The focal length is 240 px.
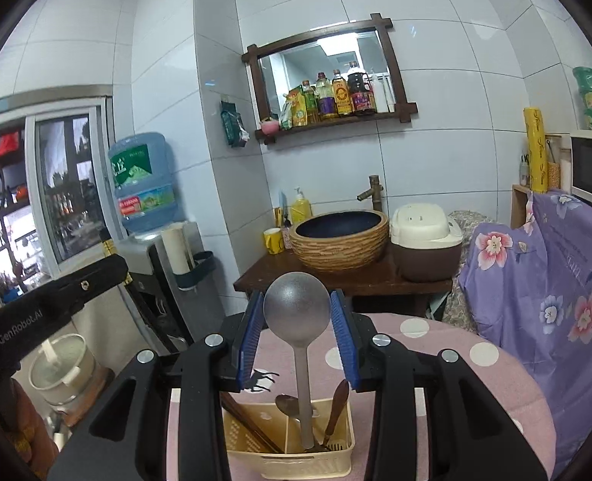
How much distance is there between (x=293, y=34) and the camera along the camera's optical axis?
0.841 m

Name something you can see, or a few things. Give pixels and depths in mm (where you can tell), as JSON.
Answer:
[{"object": "pink spotted table", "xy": [487, 372]}, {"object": "wooden spoon", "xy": [337, 406], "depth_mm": 202}, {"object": "grey ladle", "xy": [296, 307], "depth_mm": 116}]

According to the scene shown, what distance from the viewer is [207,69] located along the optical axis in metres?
0.730

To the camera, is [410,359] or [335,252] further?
[335,252]

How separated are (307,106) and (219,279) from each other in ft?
2.834

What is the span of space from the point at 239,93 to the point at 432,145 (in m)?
0.933

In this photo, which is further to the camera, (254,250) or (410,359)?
(254,250)

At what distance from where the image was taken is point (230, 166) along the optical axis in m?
0.906

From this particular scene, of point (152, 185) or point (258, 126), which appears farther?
point (258, 126)

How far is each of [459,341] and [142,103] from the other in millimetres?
1486

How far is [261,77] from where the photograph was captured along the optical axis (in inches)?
38.00

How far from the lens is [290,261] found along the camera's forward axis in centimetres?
98.5

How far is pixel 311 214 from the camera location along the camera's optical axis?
115.7 cm

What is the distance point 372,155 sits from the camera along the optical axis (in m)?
0.968

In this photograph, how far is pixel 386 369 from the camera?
0.063 metres

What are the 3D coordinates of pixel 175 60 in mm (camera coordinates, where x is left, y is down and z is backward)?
(523, -772, -684)

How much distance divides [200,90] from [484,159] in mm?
1258

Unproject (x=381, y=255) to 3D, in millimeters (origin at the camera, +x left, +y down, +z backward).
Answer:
(-325, 57, -855)
